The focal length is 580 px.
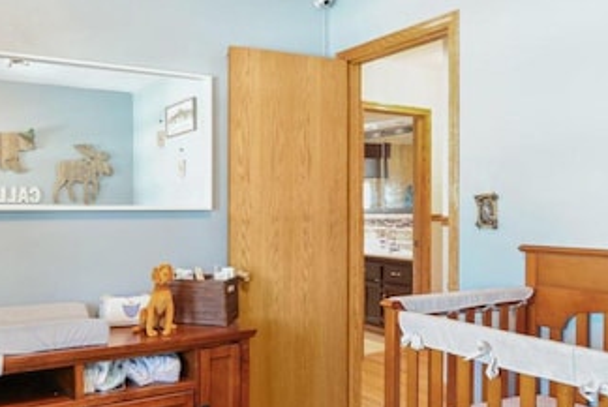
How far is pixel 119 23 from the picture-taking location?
97.9 inches

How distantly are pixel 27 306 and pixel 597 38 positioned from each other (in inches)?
90.5

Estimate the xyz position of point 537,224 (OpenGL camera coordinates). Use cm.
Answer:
(85, -8, -230)

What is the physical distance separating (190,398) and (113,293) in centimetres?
61

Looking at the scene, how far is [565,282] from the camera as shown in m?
2.18

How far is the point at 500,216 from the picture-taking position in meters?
2.43

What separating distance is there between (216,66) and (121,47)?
48 centimetres

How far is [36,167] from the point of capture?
2.26 metres

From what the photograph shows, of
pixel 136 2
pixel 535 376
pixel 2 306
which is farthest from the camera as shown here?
pixel 136 2

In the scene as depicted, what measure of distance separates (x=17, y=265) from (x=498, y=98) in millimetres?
2044

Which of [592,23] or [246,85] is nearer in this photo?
[592,23]

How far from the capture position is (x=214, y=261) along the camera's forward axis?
2750 mm

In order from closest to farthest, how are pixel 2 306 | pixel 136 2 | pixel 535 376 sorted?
pixel 535 376 → pixel 2 306 → pixel 136 2

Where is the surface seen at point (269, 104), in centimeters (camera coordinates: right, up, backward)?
(-18, 48, -282)

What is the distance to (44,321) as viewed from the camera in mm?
1978

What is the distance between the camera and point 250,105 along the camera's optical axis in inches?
109

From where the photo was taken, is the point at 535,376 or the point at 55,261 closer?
the point at 535,376

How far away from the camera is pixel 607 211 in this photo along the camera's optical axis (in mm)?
2110

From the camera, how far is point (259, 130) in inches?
110

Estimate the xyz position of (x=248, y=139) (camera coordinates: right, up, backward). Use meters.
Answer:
(-0.28, 0.30, -2.76)

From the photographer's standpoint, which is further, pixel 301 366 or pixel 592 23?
pixel 301 366

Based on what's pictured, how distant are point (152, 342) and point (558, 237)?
59.6 inches

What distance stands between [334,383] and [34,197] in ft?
5.80
